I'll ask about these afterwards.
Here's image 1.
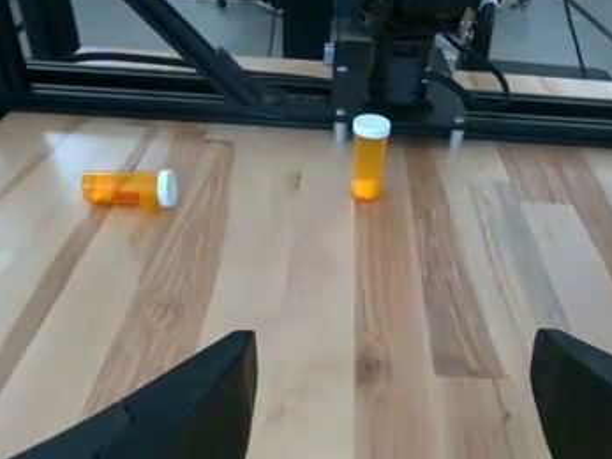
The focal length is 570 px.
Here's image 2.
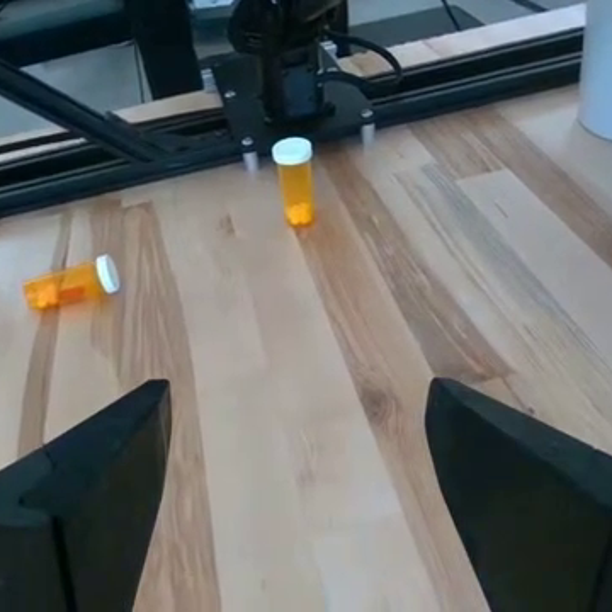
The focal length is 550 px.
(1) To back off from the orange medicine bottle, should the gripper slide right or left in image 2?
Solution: right
